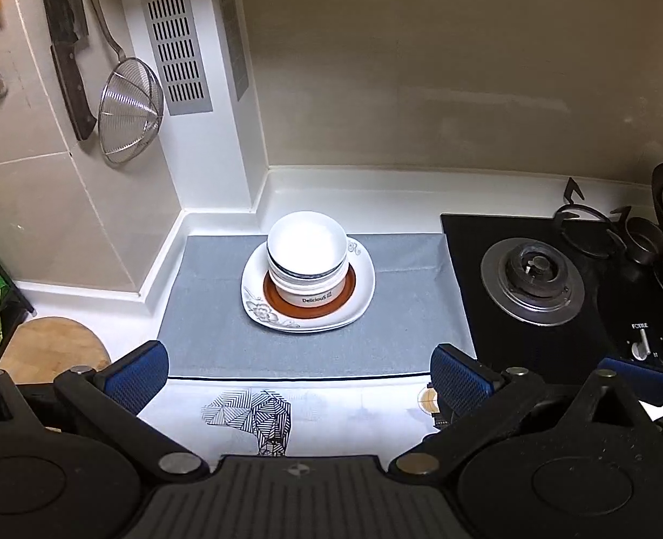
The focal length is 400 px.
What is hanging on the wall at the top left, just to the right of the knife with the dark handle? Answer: It is a metal mesh strainer with a long handle.
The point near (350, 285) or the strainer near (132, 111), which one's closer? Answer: The strainer.
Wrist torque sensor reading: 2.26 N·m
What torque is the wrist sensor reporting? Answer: The wrist sensor is reporting 2.26 N·m.
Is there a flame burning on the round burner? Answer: No, the burner has no visible flame.
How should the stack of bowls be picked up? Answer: Grip it gently and keep it level so the bowls don't slide apart or chip.
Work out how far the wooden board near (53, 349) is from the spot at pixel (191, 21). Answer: 59.1 cm.
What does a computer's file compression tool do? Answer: It makes files take up less storage space by encoding their data more efficiently.
